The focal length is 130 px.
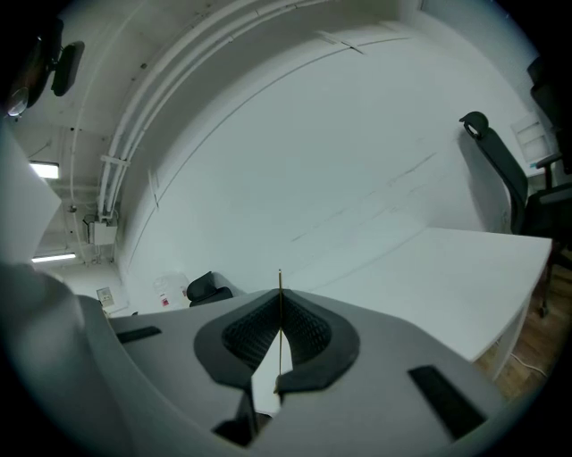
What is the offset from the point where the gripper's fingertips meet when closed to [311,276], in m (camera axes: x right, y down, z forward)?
(0.158, 0.236, 0.619)

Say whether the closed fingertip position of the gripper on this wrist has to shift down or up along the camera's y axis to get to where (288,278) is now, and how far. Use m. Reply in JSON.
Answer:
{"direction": "down", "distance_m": 0.268}

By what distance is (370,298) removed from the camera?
61.8cm

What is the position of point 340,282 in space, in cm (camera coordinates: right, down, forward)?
(30.7, 31.4, 67.2)

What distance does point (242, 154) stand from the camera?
84.7cm

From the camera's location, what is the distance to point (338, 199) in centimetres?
67.0

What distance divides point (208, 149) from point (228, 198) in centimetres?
51.2

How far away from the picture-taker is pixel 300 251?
0.742 metres

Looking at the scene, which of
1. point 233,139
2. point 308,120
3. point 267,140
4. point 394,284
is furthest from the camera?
point 233,139

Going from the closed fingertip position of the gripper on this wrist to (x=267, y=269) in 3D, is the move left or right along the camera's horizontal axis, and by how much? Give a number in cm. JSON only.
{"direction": "left", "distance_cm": 9.8}

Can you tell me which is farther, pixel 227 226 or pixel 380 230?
pixel 227 226

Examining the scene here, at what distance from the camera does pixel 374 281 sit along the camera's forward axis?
24.13 inches

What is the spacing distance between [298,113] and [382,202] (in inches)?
28.67

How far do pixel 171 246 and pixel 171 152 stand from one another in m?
1.067

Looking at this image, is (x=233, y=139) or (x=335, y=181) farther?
(x=233, y=139)

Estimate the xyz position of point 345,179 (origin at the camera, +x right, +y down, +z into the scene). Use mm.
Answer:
(319, -238, 655)

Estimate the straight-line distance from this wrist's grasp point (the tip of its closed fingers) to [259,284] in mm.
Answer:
816

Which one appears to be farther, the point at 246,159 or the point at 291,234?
the point at 246,159

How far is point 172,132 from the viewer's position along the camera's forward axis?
1.182m

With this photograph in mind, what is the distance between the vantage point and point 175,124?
116.8cm

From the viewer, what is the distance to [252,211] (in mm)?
831

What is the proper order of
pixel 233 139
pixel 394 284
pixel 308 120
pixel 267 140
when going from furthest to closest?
pixel 233 139, pixel 267 140, pixel 308 120, pixel 394 284

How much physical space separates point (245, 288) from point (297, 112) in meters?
1.228

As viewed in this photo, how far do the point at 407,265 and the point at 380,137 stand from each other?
70.9 cm

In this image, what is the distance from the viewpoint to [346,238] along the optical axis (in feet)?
2.174

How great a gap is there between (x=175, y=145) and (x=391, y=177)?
6.451 feet

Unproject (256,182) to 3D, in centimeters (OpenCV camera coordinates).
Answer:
(-18.0, -26.8, 81.9)
